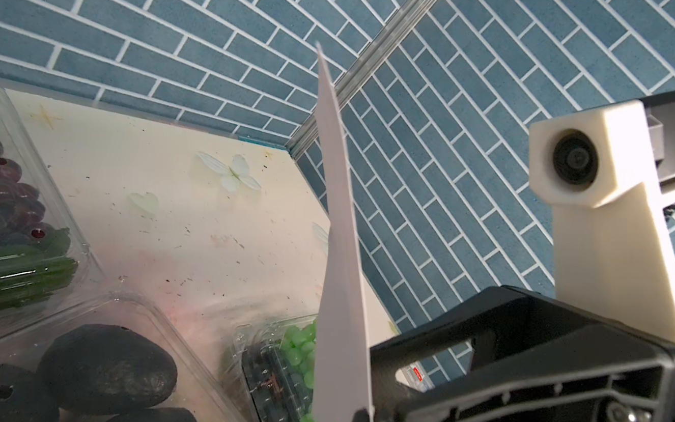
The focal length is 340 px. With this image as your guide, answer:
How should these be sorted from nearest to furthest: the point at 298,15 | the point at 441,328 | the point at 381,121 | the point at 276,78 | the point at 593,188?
the point at 593,188
the point at 441,328
the point at 298,15
the point at 276,78
the point at 381,121

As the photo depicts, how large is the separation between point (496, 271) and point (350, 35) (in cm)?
50.8

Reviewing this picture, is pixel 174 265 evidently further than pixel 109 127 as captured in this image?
No

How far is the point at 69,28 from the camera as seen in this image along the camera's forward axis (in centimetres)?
44.0

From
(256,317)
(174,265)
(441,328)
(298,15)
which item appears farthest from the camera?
(298,15)

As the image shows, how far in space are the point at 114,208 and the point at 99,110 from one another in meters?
0.156

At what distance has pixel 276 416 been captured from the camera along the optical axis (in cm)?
31.6

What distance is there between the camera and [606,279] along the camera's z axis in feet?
0.371

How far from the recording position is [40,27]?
0.426m

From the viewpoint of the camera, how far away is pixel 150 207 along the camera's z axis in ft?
1.489

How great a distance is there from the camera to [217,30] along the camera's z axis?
529mm

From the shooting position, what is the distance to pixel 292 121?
0.793 m

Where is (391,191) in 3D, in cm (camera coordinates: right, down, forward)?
(11.9, -3.8, 73.1)

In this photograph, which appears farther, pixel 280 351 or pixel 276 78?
pixel 276 78

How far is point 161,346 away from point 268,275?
218 mm

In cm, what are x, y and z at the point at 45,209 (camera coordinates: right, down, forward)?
(-22.9, -0.1, 29.6)

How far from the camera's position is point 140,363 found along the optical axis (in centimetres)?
27.4

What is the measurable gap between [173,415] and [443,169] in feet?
1.839

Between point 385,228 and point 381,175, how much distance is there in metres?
0.109

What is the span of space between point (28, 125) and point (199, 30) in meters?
0.233

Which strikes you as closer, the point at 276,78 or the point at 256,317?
the point at 256,317

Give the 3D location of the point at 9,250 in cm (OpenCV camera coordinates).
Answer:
(-21.6, 2.4, 25.1)

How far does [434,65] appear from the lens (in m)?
0.661
